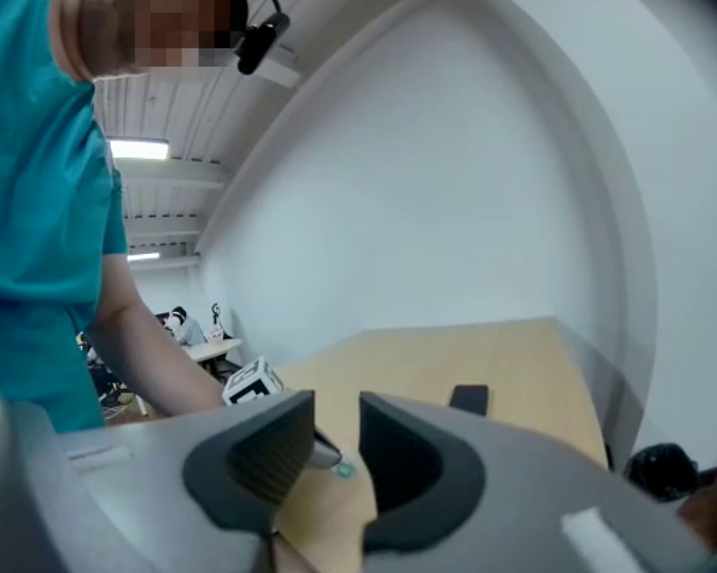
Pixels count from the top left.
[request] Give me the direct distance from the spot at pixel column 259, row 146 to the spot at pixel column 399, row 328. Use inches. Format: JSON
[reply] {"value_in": 77.5}
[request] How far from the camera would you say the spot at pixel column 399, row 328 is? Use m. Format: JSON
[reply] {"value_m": 1.155}
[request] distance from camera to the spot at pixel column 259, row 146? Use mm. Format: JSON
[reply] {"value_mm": 1665}
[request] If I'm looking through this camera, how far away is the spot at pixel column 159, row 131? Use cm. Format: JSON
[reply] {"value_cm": 127.5}
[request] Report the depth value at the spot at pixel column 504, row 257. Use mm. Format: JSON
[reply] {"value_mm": 802}
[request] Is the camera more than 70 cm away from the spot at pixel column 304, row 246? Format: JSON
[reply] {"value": true}
